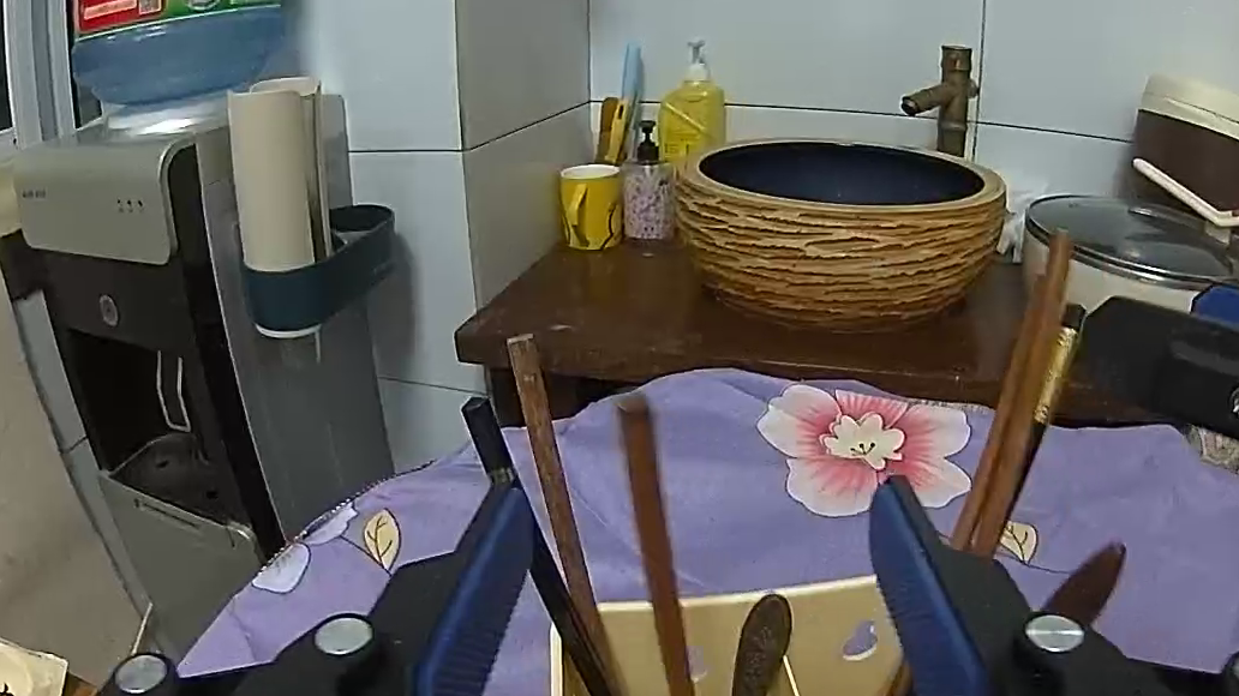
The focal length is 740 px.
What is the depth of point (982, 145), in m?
1.025
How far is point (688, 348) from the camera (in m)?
0.726
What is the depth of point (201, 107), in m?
0.594
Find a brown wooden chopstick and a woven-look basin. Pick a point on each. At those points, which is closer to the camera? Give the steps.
Brown wooden chopstick: pixel (526, 367), depth ~ 19.4 cm
Woven-look basin: pixel (813, 233), depth ~ 67.9 cm
Comparison: 19.4 < 67.9
Closer to the camera: brown wooden chopstick
